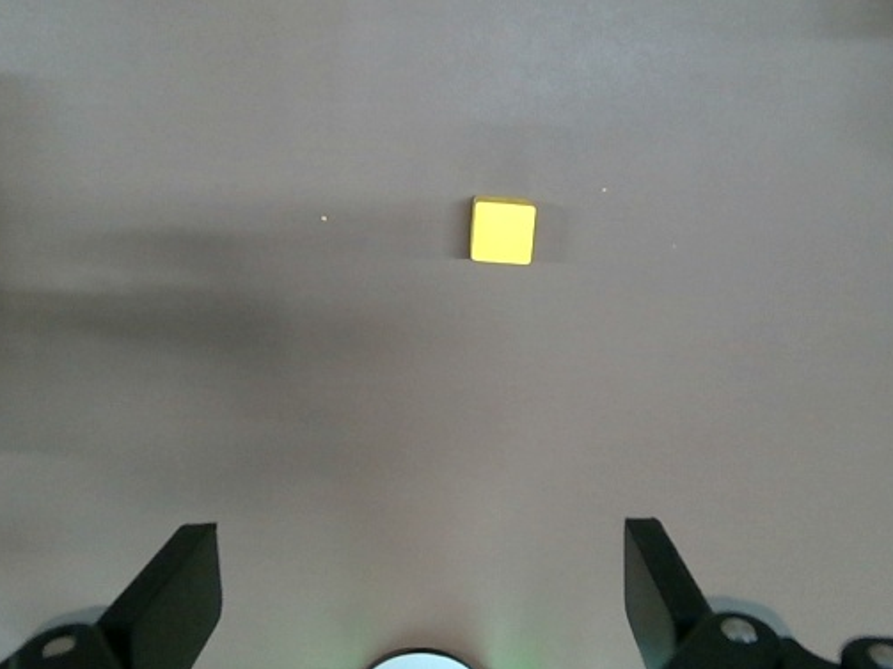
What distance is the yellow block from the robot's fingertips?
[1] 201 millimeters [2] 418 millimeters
2
